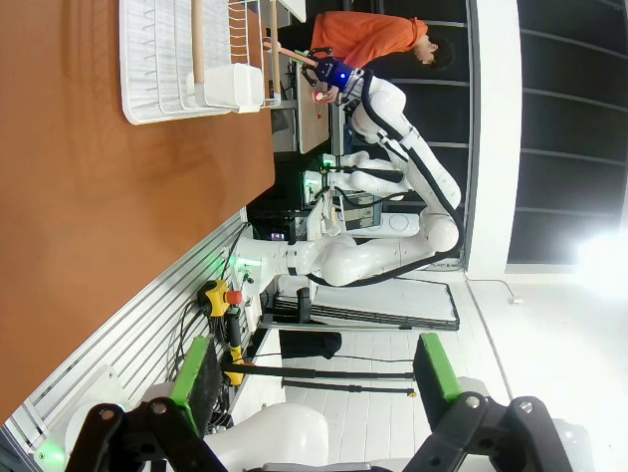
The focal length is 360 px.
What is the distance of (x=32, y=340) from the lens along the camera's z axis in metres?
0.303

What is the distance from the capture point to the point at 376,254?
103.0 centimetres

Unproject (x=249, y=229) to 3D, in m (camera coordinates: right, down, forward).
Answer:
(-0.224, -0.023, 1.236)

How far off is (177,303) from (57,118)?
21.46 inches

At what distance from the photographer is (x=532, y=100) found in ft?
11.826

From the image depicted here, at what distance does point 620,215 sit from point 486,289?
2494 mm

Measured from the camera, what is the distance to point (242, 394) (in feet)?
3.583

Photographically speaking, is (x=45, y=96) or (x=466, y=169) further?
(x=466, y=169)

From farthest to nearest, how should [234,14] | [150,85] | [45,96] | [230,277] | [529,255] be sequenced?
[529,255]
[230,277]
[234,14]
[150,85]
[45,96]

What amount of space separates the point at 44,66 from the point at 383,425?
9.722 ft

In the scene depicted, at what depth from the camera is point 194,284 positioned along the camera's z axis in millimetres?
880

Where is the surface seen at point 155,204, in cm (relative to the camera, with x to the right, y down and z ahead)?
(-26.9, -5.4, 57.3)

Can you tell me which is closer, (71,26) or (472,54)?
(71,26)

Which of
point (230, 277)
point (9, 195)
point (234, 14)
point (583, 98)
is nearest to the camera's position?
point (9, 195)

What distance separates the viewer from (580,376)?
8.580ft

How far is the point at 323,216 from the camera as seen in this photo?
2620 millimetres

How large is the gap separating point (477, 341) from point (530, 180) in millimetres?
2165

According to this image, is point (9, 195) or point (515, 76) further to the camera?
point (515, 76)

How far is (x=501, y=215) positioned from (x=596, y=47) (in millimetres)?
2733

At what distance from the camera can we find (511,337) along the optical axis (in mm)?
3371

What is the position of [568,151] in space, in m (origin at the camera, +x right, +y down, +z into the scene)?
(3.275, -1.097, 3.746)

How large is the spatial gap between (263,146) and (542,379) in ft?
10.694

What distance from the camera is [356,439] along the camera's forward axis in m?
2.464
